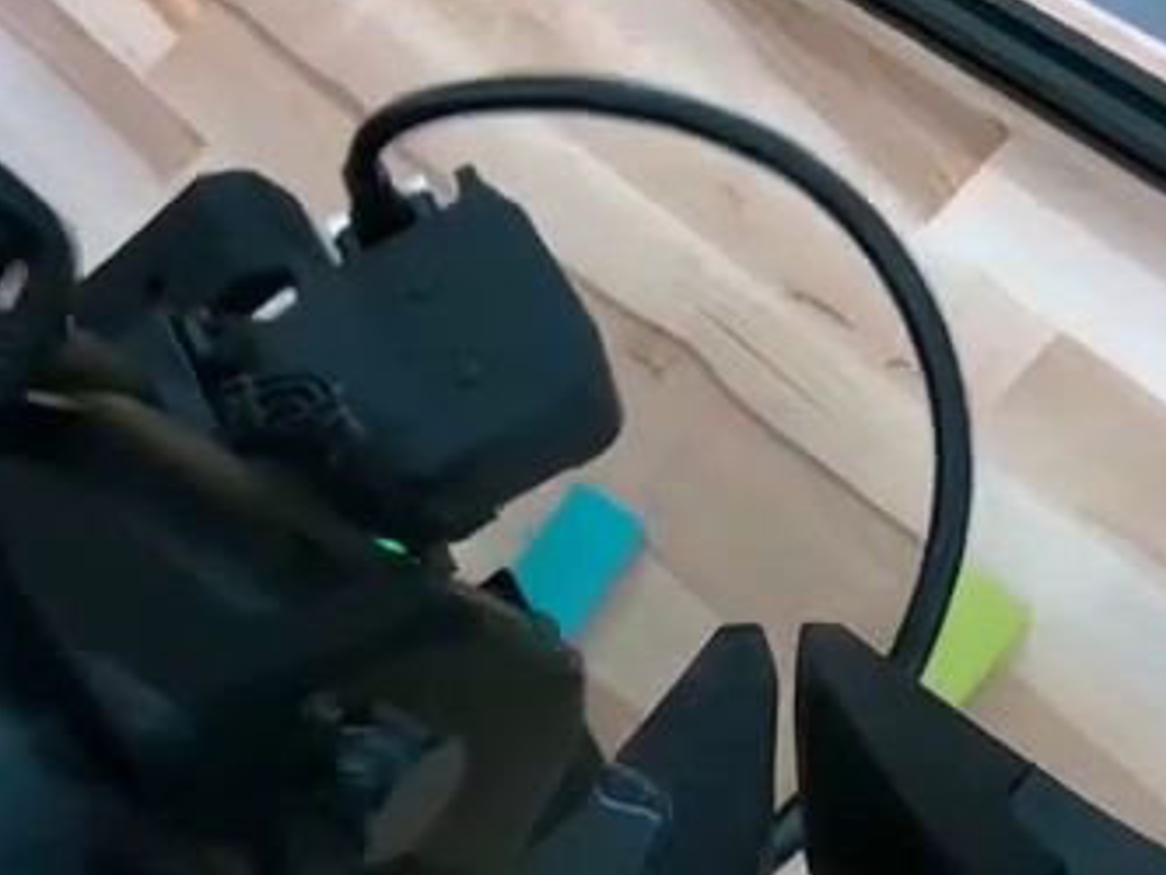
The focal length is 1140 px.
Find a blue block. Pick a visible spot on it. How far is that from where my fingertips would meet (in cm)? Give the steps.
Where the fingertips would meet: pixel (805, 681), depth ≈ 10.9 cm
Blue block: pixel (579, 554), depth ≈ 34.8 cm
Ahead = object depth − fingertip depth = 34.8 − 10.9 = 23.9 cm
Right of the fingertips ≈ -4.6 cm
Down from the fingertips ≈ 0.2 cm
Total distance = √(ahead² + right² + down²) = √(23.9² + (-4.6)² + 0.2²) = 24.3 cm
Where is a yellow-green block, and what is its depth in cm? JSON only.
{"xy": [985, 631], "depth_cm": 30.4}
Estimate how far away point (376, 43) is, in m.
0.436
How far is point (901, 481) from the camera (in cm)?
33.6
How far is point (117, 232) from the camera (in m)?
0.443
